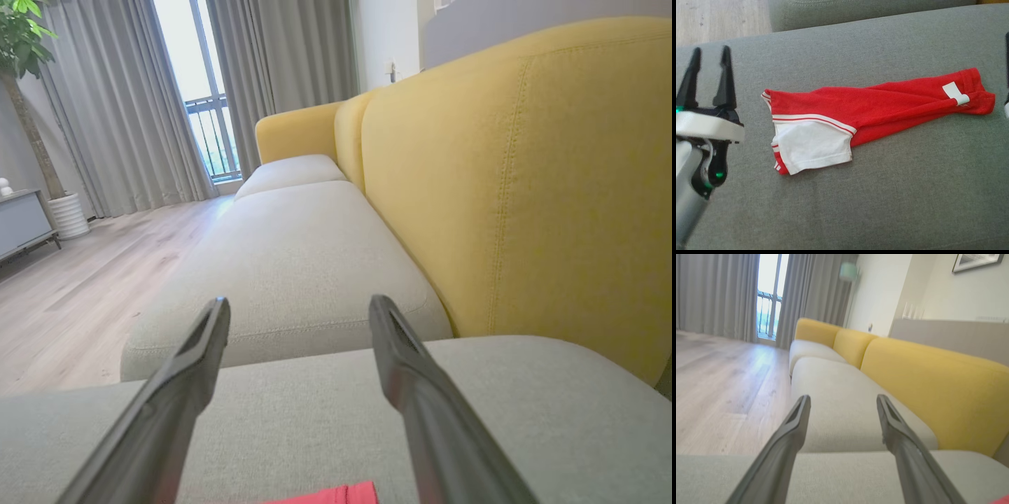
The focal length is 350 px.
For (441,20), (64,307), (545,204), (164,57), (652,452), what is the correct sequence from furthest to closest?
(164,57), (64,307), (441,20), (545,204), (652,452)

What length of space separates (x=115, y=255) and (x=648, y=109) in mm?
2522

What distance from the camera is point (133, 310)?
137.7 cm

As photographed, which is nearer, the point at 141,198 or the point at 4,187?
the point at 4,187

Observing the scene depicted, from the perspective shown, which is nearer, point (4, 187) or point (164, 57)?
point (4, 187)

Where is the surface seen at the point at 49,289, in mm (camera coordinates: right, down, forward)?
(-1621, 205, 1744)

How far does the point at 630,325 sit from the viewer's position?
49.8 cm

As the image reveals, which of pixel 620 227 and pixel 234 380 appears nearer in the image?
pixel 234 380

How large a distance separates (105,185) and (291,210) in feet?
10.928

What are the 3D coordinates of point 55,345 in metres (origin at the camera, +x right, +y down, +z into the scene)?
(-1.079, 0.354, 1.173)

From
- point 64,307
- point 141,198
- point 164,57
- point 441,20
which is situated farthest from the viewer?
point 141,198

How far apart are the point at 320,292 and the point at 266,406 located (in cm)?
26.8

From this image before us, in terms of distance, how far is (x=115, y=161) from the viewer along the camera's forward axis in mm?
3364

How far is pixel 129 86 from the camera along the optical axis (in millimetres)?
3160

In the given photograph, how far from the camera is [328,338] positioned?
515mm

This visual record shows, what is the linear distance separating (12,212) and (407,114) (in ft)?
8.943

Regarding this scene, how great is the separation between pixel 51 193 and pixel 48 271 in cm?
107.8

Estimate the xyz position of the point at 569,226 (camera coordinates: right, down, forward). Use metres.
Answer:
(0.275, -0.029, 0.442)

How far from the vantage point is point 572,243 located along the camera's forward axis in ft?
1.477

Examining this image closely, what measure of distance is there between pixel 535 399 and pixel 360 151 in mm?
1300

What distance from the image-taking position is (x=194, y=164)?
3.445m

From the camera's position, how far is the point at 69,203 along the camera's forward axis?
2.742 meters

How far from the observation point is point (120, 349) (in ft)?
3.600
